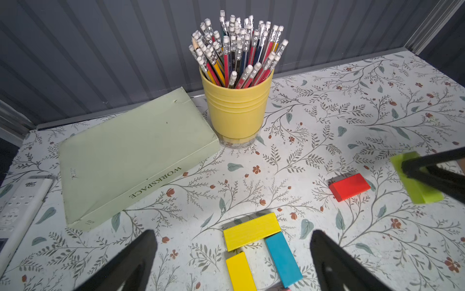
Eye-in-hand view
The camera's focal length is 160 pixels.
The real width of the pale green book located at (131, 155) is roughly 17.9 centimetres.
